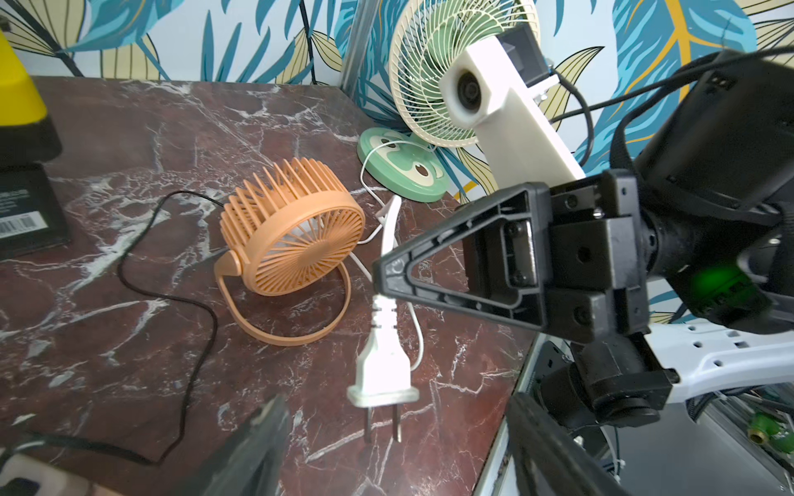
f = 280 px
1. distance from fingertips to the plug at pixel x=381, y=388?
Roughly 18 millimetres.
